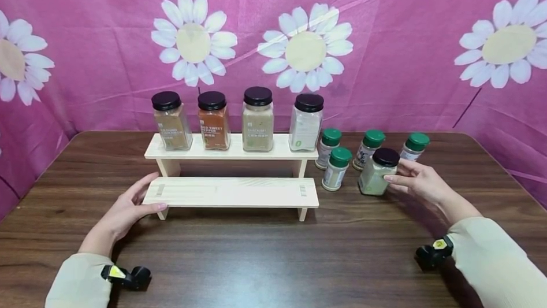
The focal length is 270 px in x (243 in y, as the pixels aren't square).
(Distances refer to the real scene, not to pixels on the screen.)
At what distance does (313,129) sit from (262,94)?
103mm

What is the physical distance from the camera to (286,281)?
401mm

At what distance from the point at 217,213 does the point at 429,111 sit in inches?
22.34

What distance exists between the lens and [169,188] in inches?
17.96

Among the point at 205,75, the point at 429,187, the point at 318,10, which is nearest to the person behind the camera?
the point at 429,187

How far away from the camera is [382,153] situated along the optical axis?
0.476 meters

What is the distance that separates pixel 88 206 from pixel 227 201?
0.900 ft

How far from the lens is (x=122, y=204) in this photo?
415 millimetres

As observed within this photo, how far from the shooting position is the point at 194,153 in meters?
0.450

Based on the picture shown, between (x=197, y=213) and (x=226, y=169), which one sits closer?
(x=197, y=213)

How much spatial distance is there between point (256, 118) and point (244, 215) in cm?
20.4

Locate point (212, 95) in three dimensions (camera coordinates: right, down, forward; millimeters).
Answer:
(-92, -98, 396)

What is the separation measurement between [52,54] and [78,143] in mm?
220

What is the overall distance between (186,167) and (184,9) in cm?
34.8

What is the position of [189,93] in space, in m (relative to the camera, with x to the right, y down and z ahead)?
(-0.189, -0.150, 0.585)

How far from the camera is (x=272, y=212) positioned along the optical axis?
496 millimetres

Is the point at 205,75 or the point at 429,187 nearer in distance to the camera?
the point at 429,187

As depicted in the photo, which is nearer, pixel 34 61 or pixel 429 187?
pixel 429 187

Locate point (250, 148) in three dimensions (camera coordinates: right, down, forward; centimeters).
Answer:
(-4.0, -1.0, 44.8)

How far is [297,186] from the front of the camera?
0.478 m

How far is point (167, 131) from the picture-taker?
0.414 meters

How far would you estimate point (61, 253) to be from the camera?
1.343 feet

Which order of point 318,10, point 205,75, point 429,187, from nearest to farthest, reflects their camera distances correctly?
1. point 429,187
2. point 318,10
3. point 205,75
